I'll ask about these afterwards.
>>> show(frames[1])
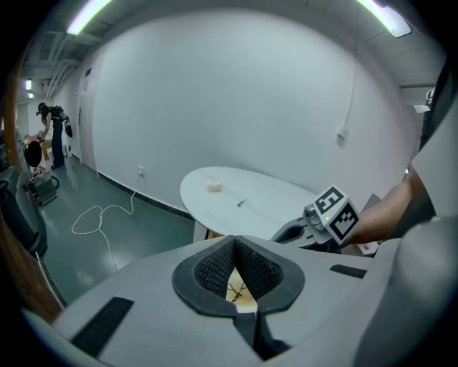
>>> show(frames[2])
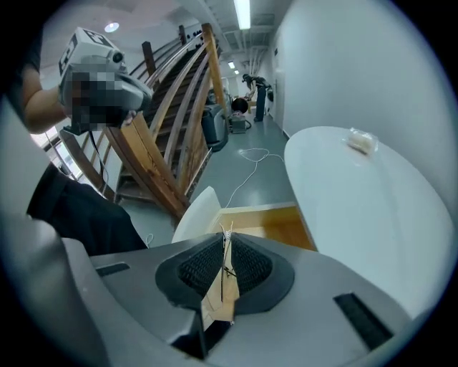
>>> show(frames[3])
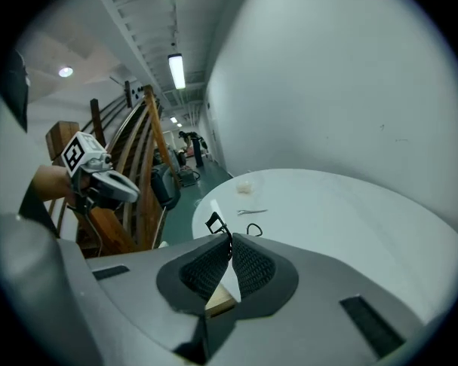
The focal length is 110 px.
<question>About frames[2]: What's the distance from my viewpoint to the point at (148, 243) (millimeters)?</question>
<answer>roughly 801 millimetres</answer>
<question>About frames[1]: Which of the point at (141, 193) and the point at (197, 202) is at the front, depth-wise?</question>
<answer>the point at (197, 202)</answer>
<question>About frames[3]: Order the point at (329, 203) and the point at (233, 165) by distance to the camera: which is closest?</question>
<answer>the point at (329, 203)</answer>
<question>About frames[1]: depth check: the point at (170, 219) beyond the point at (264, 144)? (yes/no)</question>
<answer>yes</answer>
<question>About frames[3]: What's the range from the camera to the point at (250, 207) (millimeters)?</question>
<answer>roughly 355 millimetres</answer>
